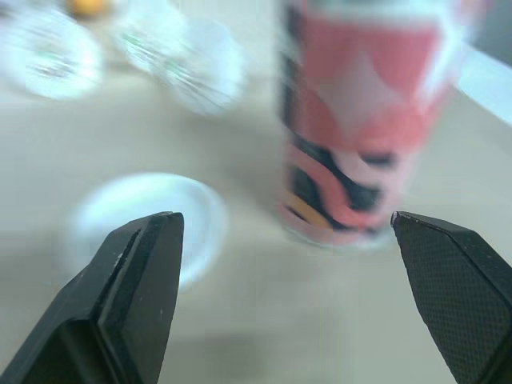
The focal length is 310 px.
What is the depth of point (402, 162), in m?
0.11
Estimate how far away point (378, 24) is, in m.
0.08
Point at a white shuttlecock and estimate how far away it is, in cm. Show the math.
Location: (206, 76)
Edges: (185, 105), (230, 33)
Apparent size = sqrt((230 - 185)^2 + (105 - 33)^2) = 85 px
True size: about 6.3 cm
Distance from the camera = focal length * true size / apparent size = 310 * 6.3 / 85 = 23.0 cm
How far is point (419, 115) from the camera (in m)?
0.10
